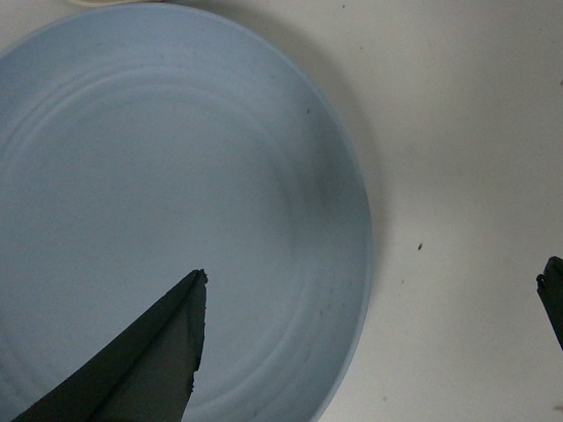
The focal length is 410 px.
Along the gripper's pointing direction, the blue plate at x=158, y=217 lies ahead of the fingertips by four inches.
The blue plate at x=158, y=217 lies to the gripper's left.
